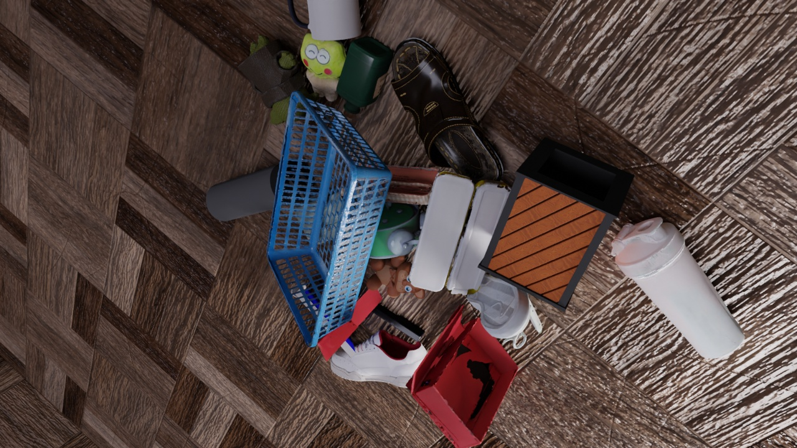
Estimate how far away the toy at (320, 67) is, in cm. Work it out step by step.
Edge pixels: (328, 40), (328, 101)
Physical size across the line of sight ~ 10.3 cm
Size in pixels = 101 - 40 = 61 px
Focal length ~ 570 px
Distance = focal length * physical size / size in pixels = 570 * 10.3 / 61 = 96.2 cm
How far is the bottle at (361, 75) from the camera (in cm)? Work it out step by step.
Edge pixels: (375, 38), (352, 113)
Physical size across the line of sight ~ 12.8 cm
Size in pixels = sqrt((375 - 352)**2 + (113 - 38)**2) = 78 px
Distance = focal length * physical size / size in pixels = 570 * 12.8 / 78 = 93.5 cm
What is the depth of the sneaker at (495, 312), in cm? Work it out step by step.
Edge pixels: (466, 295), (526, 328)
Physical size across the line of sight ~ 10.9 cm
Size in pixels = sqrt((526 - 466)**2 + (328 - 295)**2) = 68 px
Distance = focal length * physical size / size in pixels = 570 * 10.9 / 68 = 91.4 cm
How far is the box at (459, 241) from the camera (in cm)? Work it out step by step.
Edge pixels: (464, 177), (433, 291)
Physical size across the line of sight ~ 19.1 cm
Size in pixels = sqrt((464 - 433)**2 + (291 - 177)**2) = 118 px
Distance = focal length * physical size / size in pixels = 570 * 19.1 / 118 = 92.3 cm
